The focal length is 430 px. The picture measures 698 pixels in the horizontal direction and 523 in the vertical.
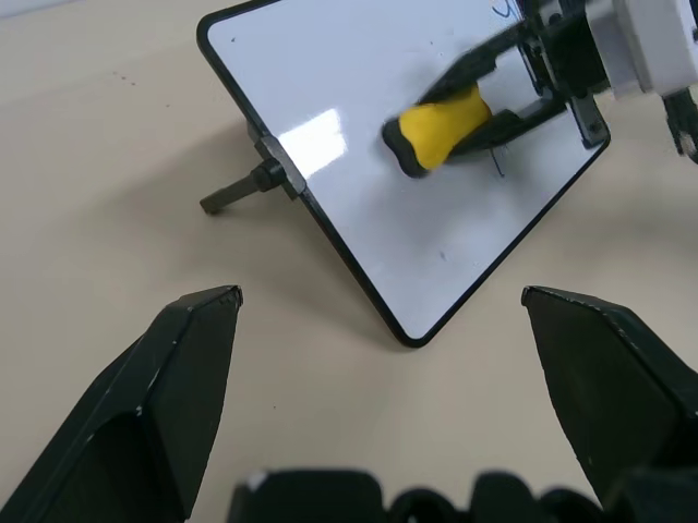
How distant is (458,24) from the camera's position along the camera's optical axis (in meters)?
0.24

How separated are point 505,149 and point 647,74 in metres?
0.09

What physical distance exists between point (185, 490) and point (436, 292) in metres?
0.16

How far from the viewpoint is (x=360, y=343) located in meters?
0.21

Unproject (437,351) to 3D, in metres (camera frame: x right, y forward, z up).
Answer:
(0.045, 0.212, -0.043)

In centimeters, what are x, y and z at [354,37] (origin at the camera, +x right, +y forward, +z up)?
(0.4, 20.3, 10.8)

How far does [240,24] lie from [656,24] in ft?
0.52

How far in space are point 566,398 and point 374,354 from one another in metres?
0.13

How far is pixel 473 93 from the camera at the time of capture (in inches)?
9.02

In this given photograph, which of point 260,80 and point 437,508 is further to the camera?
point 260,80

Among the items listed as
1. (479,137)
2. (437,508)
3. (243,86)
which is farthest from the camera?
(479,137)

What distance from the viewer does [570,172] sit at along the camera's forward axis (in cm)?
28.6

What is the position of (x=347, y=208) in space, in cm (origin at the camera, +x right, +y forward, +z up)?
(0.0, 18.9, 2.4)

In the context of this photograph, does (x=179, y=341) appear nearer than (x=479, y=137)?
Yes

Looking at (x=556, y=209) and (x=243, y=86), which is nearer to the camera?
(x=243, y=86)

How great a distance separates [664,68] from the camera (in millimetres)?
155

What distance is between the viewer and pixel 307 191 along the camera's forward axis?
0.593 feet

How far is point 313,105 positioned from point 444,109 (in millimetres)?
72

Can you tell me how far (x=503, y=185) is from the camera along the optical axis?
0.24 metres

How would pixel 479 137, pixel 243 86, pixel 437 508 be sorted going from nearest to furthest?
pixel 437 508 → pixel 243 86 → pixel 479 137

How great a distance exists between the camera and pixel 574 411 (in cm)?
8.1

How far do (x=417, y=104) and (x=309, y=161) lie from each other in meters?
0.07

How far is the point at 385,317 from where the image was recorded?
0.19 meters
